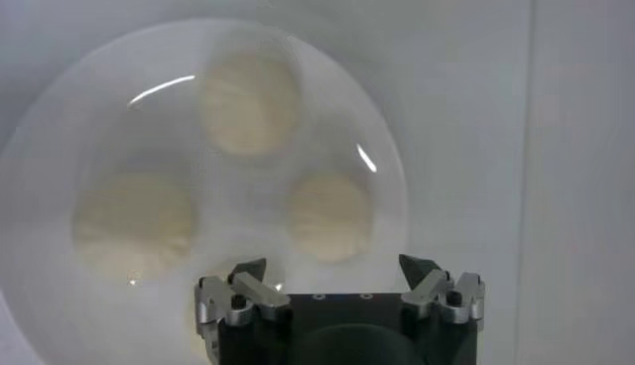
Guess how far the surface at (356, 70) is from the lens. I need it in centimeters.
About 32.3 cm from the camera.

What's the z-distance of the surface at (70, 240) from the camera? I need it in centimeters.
23.6 cm from the camera.

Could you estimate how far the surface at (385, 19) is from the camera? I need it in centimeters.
I'd say 33.4 cm.

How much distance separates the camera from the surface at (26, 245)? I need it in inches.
8.9 in.

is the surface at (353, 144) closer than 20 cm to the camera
no

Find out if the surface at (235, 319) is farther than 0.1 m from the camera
yes

